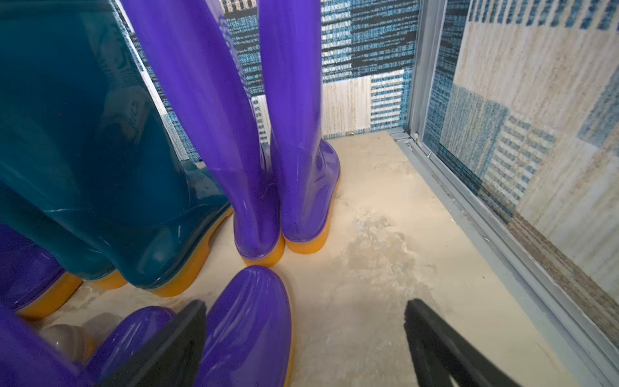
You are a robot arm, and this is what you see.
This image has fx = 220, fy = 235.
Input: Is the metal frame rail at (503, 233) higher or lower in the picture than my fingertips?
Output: In the picture, the metal frame rail at (503, 233) appears higher than the fingertips.
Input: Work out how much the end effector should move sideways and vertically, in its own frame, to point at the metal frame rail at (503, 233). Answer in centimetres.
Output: To center the metal frame rail at (503, 233) on the tool axis, the gripper moves 27.1 centimetres right and 9.6 centimetres down.
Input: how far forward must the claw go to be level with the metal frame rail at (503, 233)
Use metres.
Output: The metal frame rail at (503, 233) is 0.184 metres ahead.
